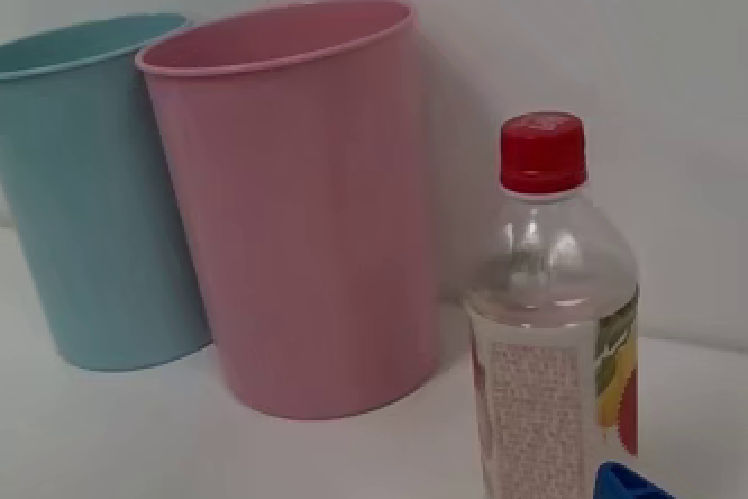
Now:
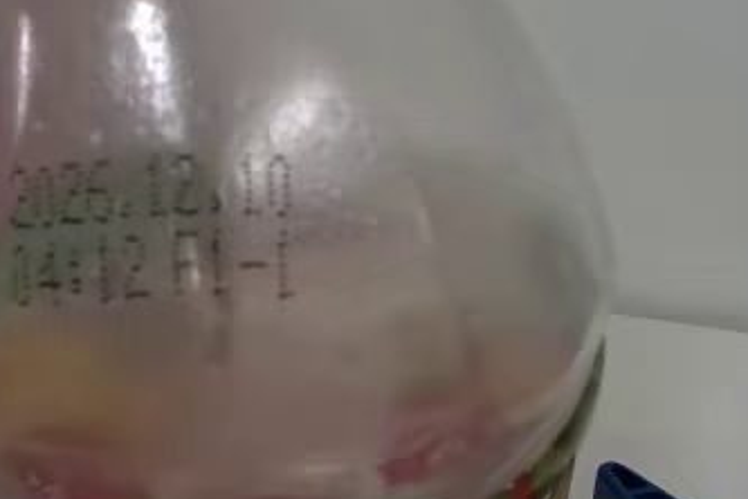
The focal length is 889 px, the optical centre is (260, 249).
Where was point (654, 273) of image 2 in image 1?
out of view
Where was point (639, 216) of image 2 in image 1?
out of view
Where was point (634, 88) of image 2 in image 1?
out of view
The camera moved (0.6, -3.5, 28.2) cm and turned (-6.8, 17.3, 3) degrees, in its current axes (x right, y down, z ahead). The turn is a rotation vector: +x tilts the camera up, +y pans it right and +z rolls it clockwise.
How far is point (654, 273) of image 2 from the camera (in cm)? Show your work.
Same point in image 1: out of view, so can't triangulate
Depth by eye ≈ 28.6 cm
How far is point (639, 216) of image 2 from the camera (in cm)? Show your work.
Same point in image 1: out of view, so can't triangulate
Depth by eye ≈ 27.8 cm
